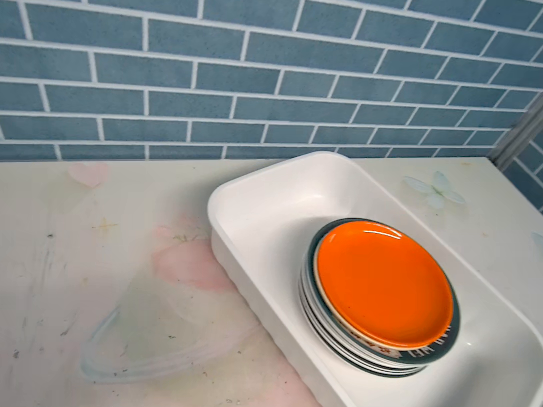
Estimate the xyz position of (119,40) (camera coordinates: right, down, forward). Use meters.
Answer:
(-0.182, -0.175, 0.409)

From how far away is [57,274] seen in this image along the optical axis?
33.9 centimetres

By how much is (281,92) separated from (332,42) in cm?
9.0

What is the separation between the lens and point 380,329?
0.332 meters

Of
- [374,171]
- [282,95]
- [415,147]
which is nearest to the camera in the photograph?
[282,95]

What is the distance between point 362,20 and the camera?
504 millimetres

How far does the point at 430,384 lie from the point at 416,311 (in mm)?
90

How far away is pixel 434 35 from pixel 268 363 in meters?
0.509

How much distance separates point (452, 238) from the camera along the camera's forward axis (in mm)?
569

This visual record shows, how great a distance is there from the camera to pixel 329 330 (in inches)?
13.52

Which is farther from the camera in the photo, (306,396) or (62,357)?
(306,396)

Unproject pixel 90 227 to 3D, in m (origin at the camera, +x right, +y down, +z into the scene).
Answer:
(-0.222, 0.029, 0.392)

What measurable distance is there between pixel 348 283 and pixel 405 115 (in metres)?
0.402

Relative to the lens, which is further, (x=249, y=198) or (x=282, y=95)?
(x=282, y=95)

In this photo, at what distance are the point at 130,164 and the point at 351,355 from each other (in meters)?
0.379

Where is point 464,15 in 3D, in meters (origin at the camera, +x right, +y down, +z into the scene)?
(0.278, -0.249, 0.559)

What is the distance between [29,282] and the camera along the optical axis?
0.325m

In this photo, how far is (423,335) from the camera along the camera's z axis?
0.339m

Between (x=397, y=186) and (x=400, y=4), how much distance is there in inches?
10.06

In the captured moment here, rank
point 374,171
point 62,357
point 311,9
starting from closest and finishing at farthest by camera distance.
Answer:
point 62,357 → point 311,9 → point 374,171

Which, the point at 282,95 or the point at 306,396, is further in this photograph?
the point at 282,95

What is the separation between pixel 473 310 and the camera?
1.365 ft

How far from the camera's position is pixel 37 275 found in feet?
1.093
